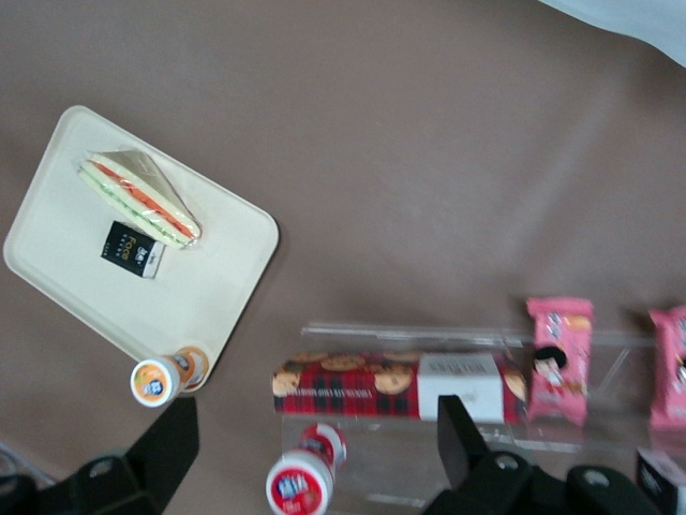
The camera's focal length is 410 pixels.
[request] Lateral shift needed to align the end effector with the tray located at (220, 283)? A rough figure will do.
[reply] left 0.16 m
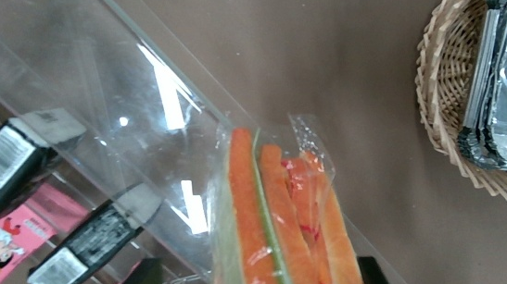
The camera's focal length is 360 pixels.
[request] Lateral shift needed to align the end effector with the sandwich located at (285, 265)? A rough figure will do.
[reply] right 0.01 m
